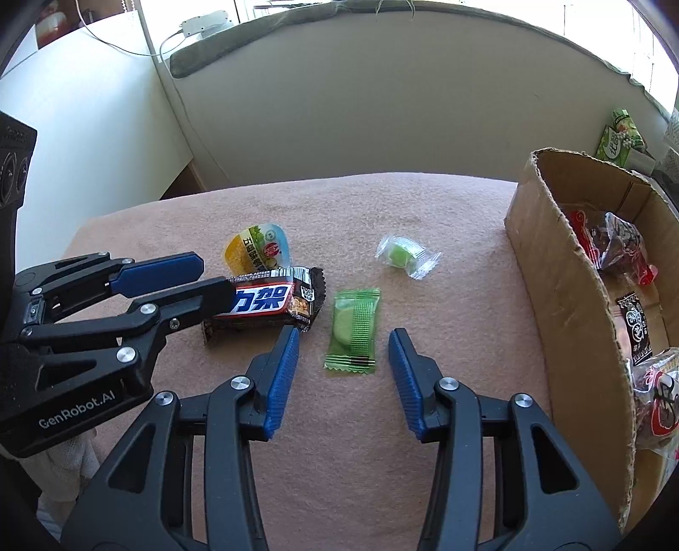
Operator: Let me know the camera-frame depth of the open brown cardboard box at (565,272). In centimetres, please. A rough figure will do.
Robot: 8
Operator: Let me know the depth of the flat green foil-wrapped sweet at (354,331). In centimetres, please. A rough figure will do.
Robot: 13
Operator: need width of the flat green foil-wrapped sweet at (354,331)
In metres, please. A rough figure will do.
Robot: 0.02
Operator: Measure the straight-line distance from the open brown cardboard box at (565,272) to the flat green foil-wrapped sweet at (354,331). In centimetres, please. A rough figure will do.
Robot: 10
